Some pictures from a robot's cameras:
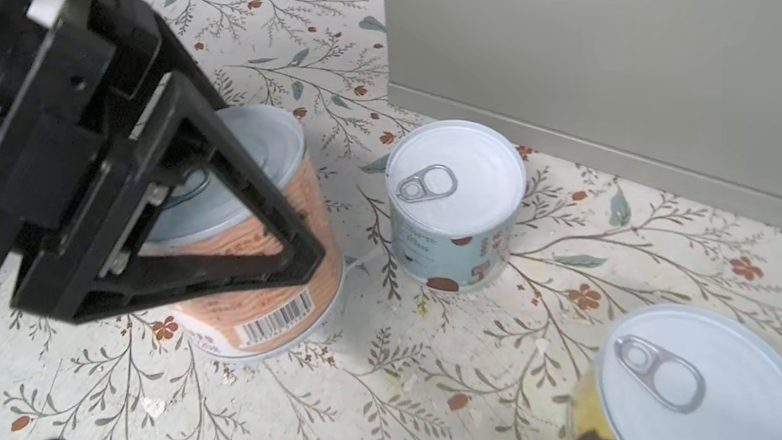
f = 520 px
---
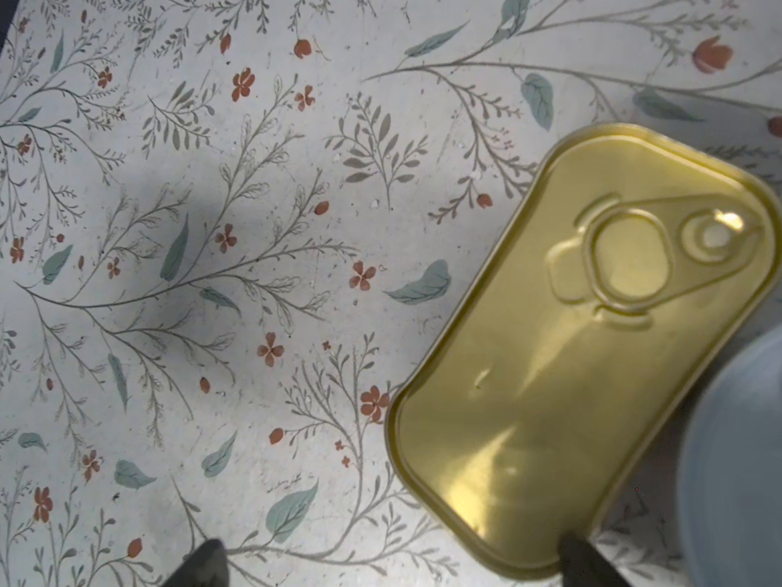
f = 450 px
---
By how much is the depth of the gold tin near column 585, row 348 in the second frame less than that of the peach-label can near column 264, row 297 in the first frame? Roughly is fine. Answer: 75 mm.
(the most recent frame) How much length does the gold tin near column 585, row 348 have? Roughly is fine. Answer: 100 mm.
